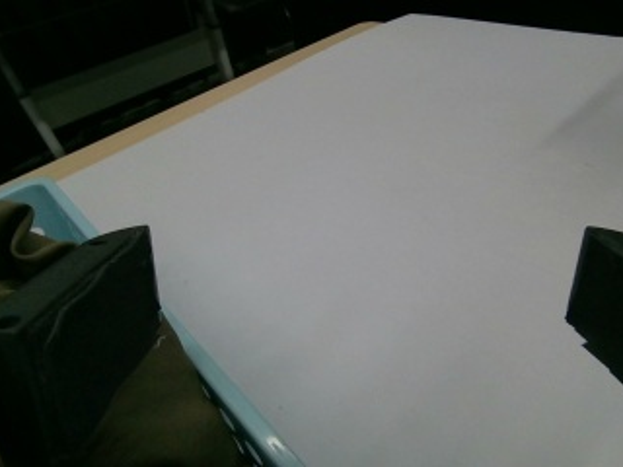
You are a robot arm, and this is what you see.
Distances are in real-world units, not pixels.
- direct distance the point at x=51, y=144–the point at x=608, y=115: 165.4 centimeters
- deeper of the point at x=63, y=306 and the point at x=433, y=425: the point at x=433, y=425
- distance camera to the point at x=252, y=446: 12.6 centimeters
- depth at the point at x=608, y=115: 36.6 centimeters
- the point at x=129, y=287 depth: 7.9 centimeters
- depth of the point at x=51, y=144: 151.2 centimeters
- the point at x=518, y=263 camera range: 25.6 centimeters
